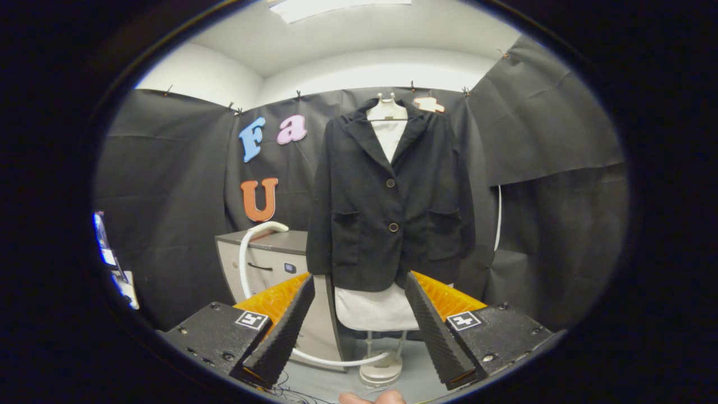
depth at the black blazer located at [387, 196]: 465 millimeters
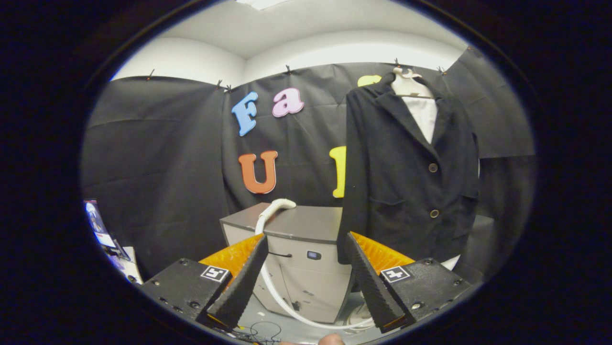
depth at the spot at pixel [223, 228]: 515 millimeters
